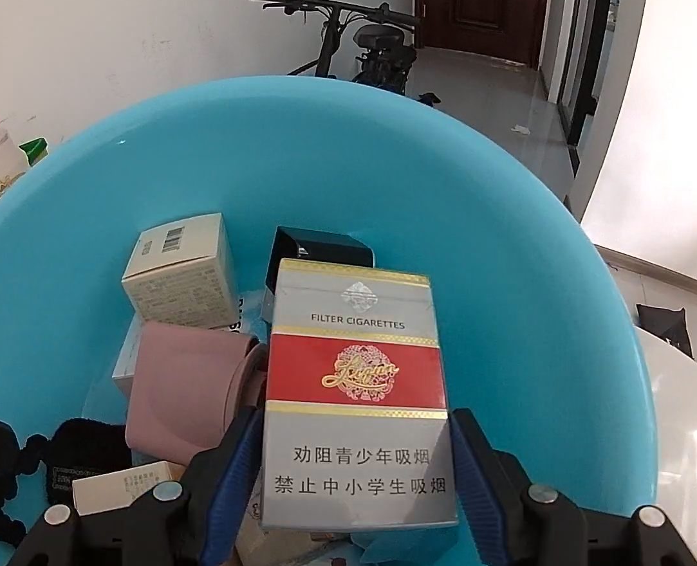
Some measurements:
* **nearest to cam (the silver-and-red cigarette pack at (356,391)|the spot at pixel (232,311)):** silver-and-red cigarette pack at (356,391)
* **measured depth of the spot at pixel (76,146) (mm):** 166
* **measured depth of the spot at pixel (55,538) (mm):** 50
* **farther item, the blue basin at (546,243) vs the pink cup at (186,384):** pink cup
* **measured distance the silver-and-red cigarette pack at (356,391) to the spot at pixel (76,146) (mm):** 191
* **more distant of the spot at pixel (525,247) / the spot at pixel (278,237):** spot at pixel (278,237)
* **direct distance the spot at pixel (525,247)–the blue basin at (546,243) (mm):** 8
